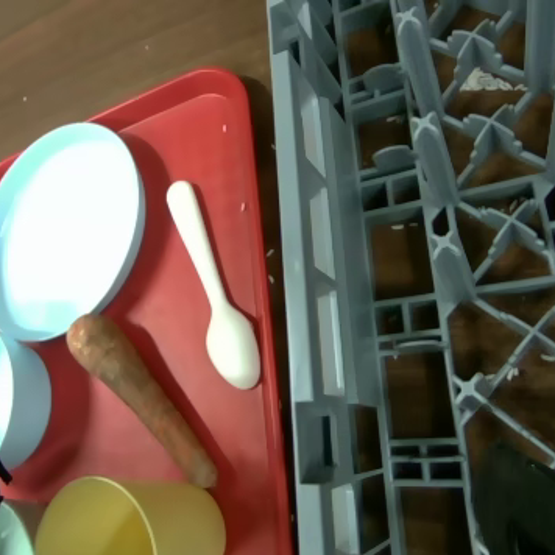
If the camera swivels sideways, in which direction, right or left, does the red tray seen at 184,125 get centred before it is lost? Left.
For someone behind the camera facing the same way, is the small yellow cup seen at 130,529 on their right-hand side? No.
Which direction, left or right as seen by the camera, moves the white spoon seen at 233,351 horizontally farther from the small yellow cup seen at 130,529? Right.
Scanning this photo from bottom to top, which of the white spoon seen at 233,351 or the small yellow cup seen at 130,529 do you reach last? The white spoon.
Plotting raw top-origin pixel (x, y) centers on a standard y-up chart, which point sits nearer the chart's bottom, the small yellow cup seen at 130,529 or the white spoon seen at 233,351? The white spoon.
